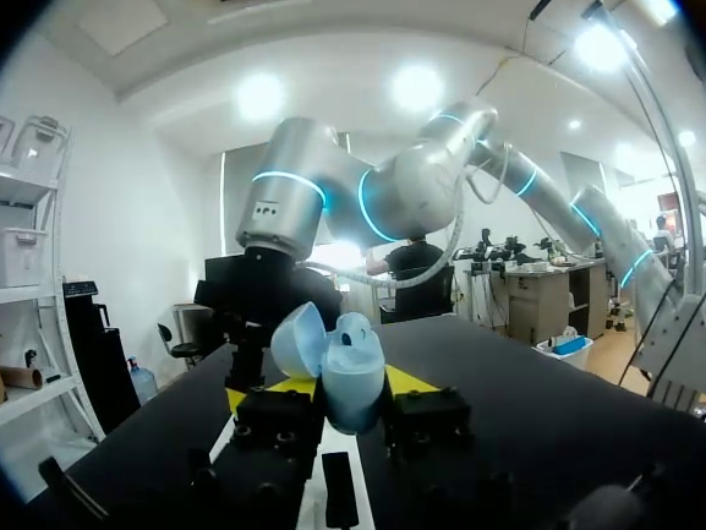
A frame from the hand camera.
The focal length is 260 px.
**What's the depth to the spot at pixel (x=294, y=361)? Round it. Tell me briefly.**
The spot at pixel (x=294, y=361) appears at a camera distance of 11 centimeters.

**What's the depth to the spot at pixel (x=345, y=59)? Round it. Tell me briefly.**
The spot at pixel (x=345, y=59) appears at a camera distance of 151 centimeters.

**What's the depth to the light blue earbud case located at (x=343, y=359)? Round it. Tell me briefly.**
The light blue earbud case located at (x=343, y=359) appears at a camera distance of 10 centimeters.

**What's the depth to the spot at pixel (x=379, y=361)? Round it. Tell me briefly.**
The spot at pixel (x=379, y=361) appears at a camera distance of 10 centimeters.

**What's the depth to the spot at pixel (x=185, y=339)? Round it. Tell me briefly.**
The spot at pixel (x=185, y=339) appears at a camera distance of 204 centimeters.

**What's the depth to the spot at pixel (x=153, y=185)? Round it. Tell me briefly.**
The spot at pixel (x=153, y=185) appears at a camera distance of 177 centimeters.

